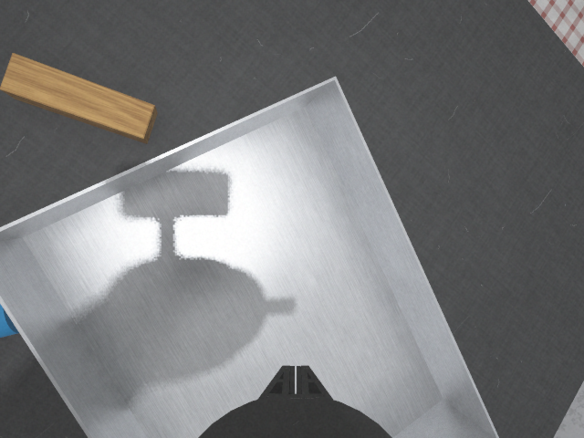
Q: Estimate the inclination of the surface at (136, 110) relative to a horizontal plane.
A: approx. 0 degrees
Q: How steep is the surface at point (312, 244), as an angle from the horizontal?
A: approx. 0 degrees
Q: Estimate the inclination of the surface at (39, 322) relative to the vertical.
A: approx. 0 degrees
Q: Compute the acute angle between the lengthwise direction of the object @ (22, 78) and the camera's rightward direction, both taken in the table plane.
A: approx. 17 degrees
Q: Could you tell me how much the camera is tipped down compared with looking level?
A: approx. 74 degrees
